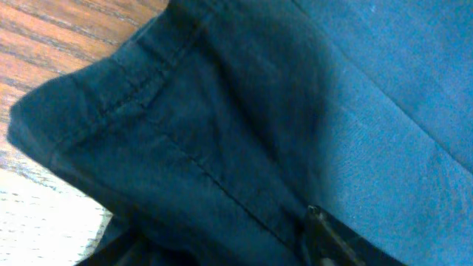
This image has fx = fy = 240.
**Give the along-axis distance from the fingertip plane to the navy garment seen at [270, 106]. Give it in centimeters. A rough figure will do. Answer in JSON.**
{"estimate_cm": 5}

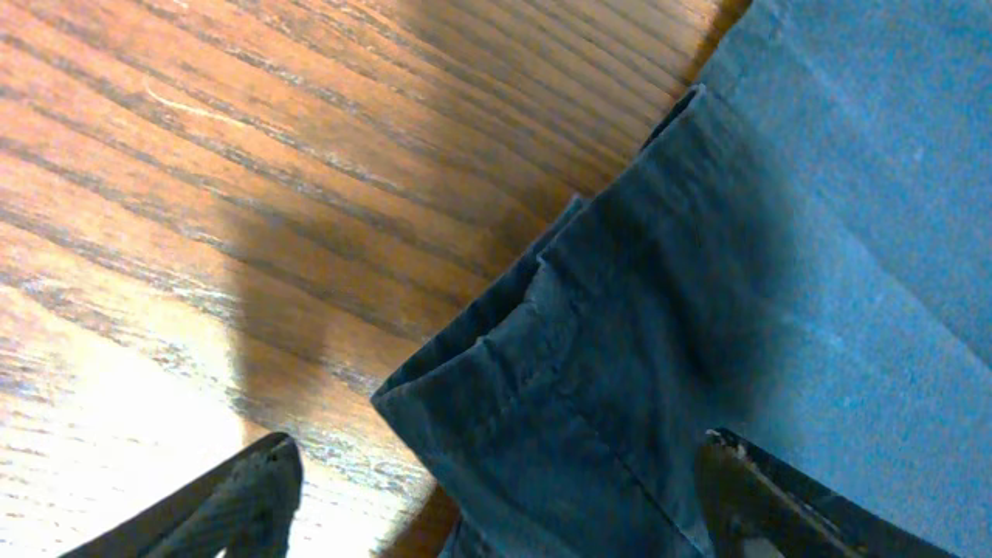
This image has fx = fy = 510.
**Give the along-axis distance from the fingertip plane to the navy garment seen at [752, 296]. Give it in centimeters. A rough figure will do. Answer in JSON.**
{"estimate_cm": 6}

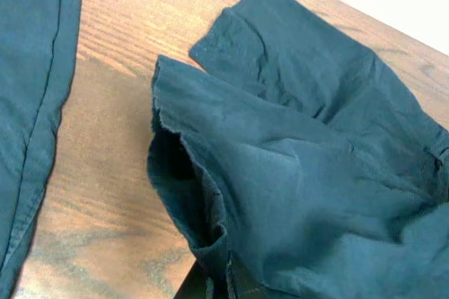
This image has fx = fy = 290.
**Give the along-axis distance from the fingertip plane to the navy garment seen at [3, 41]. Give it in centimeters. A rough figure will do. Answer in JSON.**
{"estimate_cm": 26}

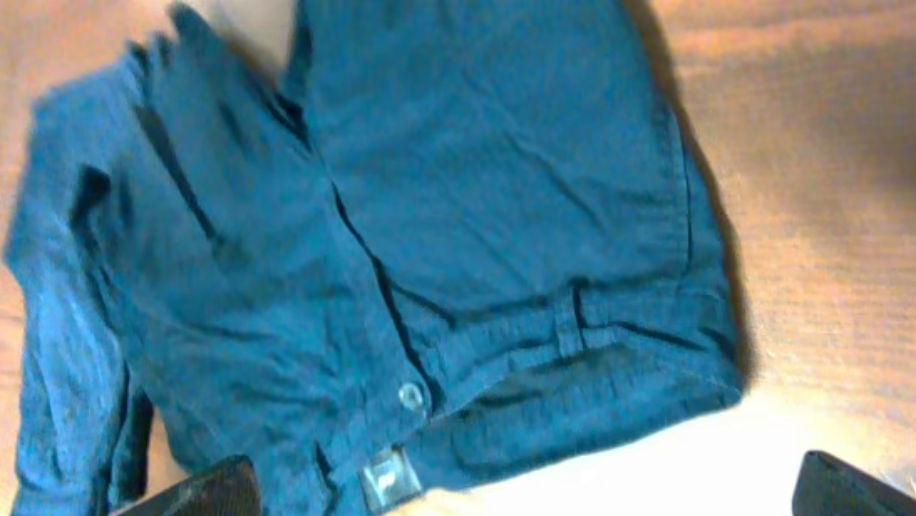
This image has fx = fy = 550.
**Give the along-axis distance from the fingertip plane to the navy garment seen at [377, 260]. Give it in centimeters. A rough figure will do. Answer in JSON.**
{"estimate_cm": 26}

